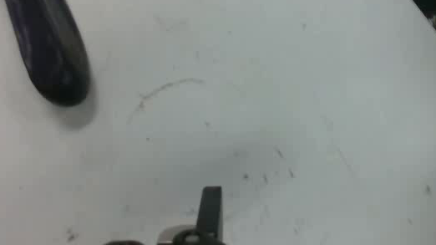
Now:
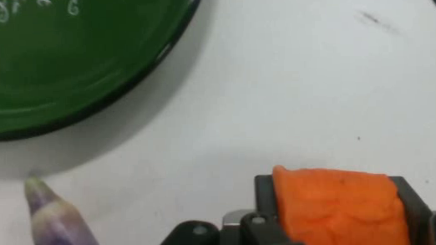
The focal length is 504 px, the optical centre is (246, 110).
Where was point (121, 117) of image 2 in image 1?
out of view
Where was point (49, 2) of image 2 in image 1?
out of view
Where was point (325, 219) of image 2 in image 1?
out of view
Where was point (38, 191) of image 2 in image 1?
out of view
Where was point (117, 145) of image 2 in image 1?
out of view
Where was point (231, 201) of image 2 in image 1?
out of view
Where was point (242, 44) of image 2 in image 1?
out of view
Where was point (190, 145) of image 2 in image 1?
out of view
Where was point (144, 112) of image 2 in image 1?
out of view
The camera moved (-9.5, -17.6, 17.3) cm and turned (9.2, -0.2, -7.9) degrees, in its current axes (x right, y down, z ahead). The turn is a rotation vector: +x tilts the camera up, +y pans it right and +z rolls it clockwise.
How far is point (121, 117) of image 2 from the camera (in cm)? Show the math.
Same point in image 1: out of view, so can't triangulate
Depth ≈ 27.6 cm
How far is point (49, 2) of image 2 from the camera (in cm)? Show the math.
Same point in image 1: out of view, so can't triangulate
Depth ≈ 29.3 cm
